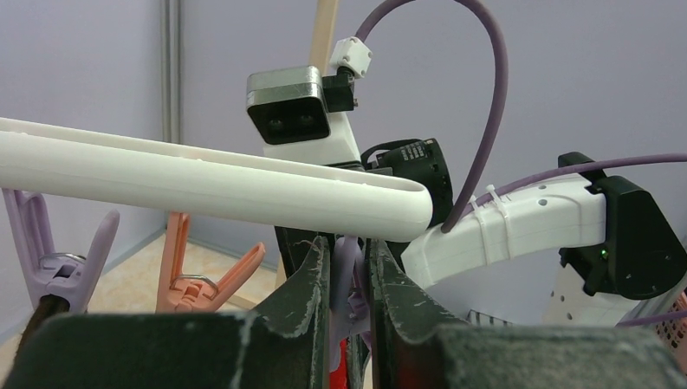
Which is closer: the surface at [348, 61], the surface at [667, 72]?
[A] the surface at [348, 61]
[B] the surface at [667, 72]
A
Camera-to-surface at [659, 269] range?
[A] 84 mm
[B] 609 mm
[C] 163 mm
[D] 315 mm
D
Depth order question: does the surface at [547, 197] come after the bar at [196, 178] going away from the camera?
[A] No
[B] Yes
B
Looking at this photo, is the surface at [524, 155] or the purple peg at [350, 277] farther from where the picture was taken?
[A] the surface at [524, 155]
[B] the purple peg at [350, 277]
A
Is the surface at [158, 96] nearer to the point the photo was taken from than the surface at [140, 176]?
[A] No
[B] Yes
A
